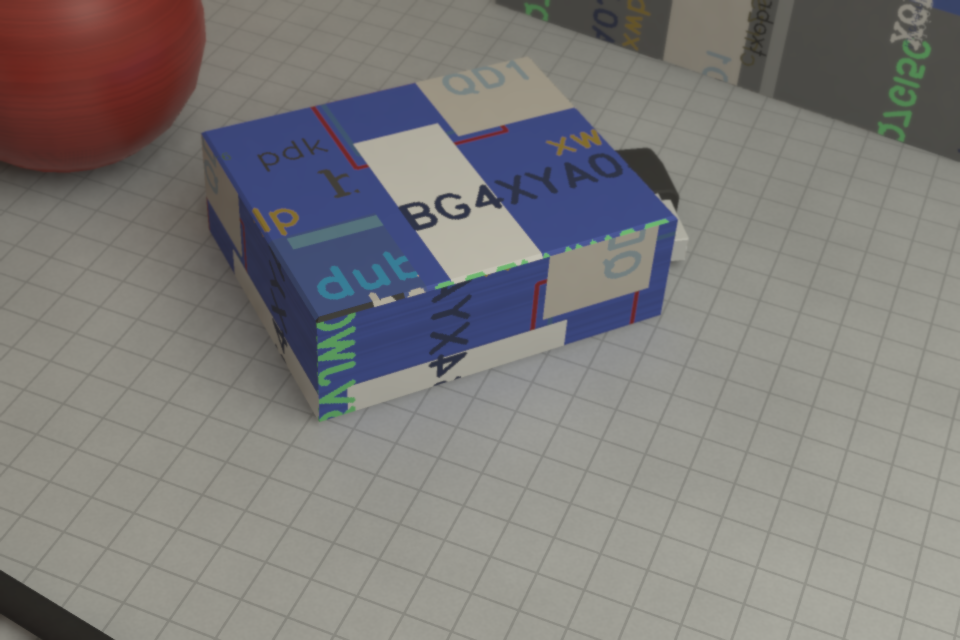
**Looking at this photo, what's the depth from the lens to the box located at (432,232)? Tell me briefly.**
That's 317 mm.

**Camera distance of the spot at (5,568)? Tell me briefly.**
About 283 mm.

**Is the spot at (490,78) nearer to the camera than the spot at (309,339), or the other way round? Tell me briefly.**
The spot at (309,339).

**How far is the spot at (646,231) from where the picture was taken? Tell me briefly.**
324 mm, roughly.

